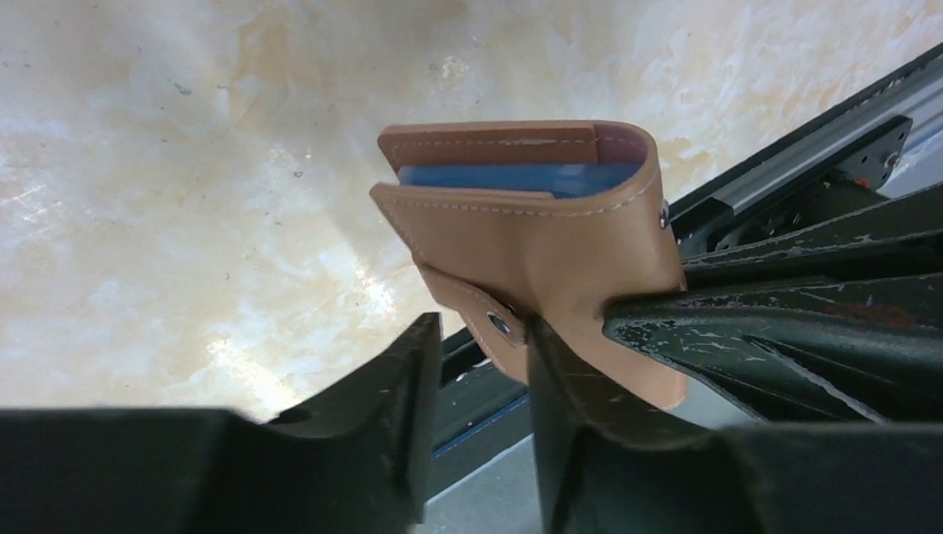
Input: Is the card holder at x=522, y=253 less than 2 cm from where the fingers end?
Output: No
